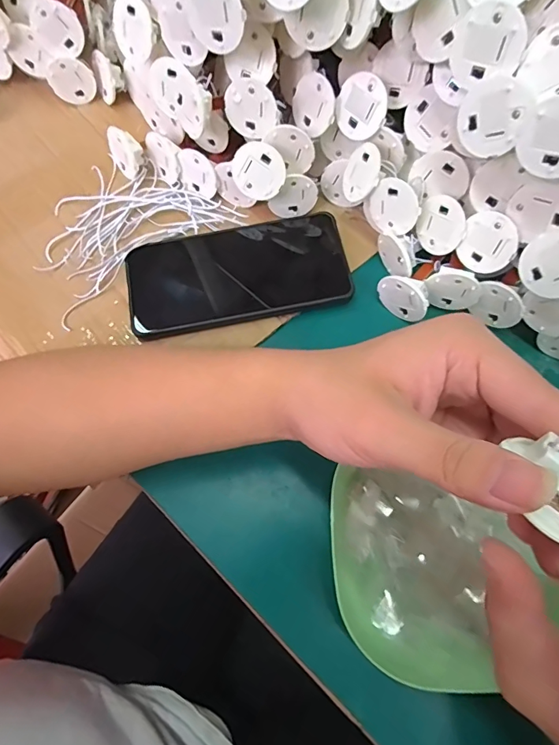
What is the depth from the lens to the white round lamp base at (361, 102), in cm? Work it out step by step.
Opposite edges: (361, 71), (361, 141)
Actual span parallel to the image plane ≈ 4.8 cm
Span in pixels = 141 - 71 = 70 px
Focal length ≈ 430 px
Distance = focal length × actual span / span in pixels = 430 × 4.8 / 70 = 29.5 cm
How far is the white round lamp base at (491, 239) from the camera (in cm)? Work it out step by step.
Opposite edges: (487, 210), (487, 276)
Actual span parallel to the image plane ≈ 4.3 cm
Span in pixels = 276 - 210 = 66 px
Distance = focal length × actual span / span in pixels = 430 × 4.3 / 66 = 28.0 cm
